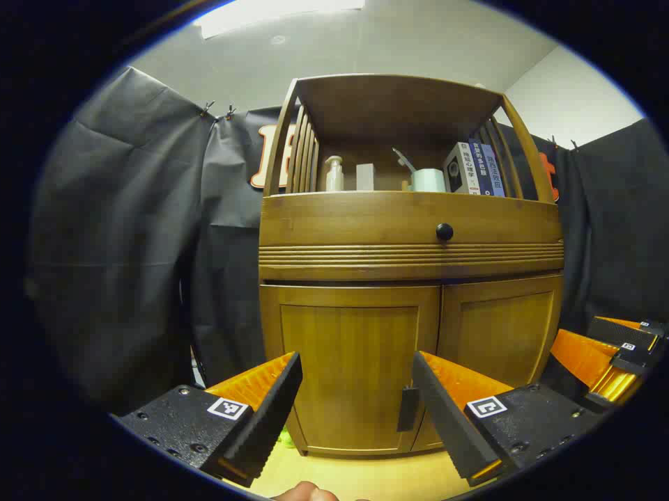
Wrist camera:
Subtracting the depth of the spot at pixel 474,392 from that of the spot at pixel 204,303 gives 52 cm.
The camera depth at the spot at pixel 320,372 is 30 cm.
The range from the camera to the shoe cabinet at 410,292 is 29 cm.
